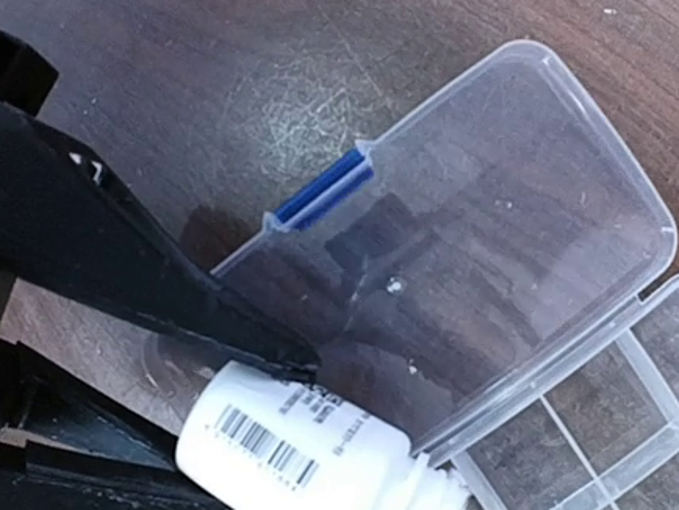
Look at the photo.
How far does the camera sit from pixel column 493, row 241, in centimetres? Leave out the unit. 14
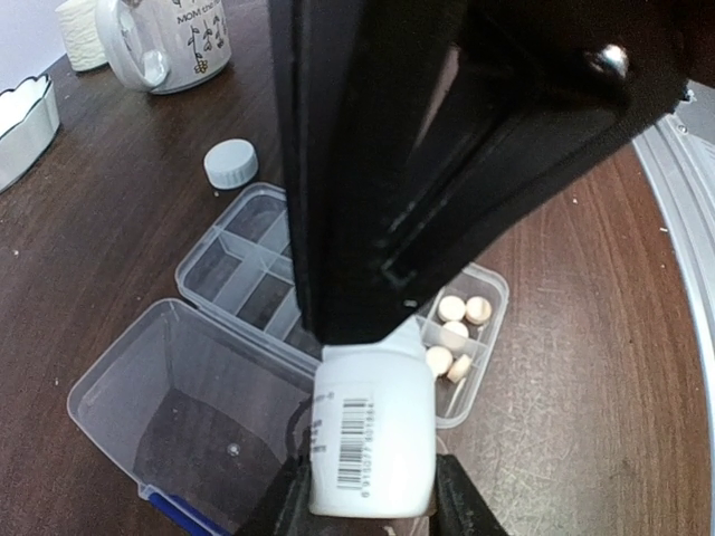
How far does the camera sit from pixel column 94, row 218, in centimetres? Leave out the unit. 19
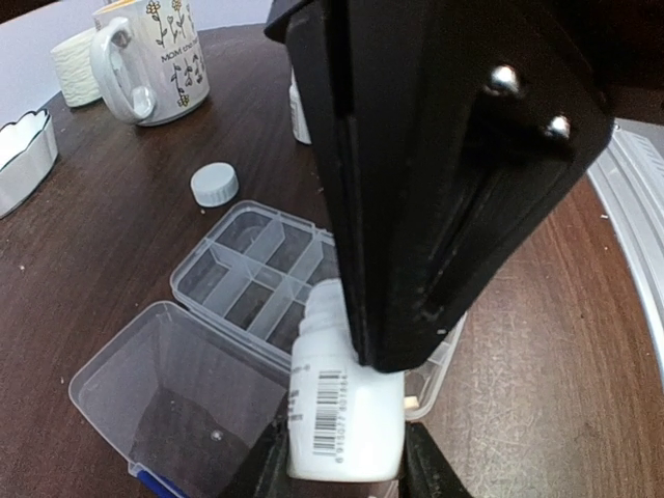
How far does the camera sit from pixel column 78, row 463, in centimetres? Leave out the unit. 11
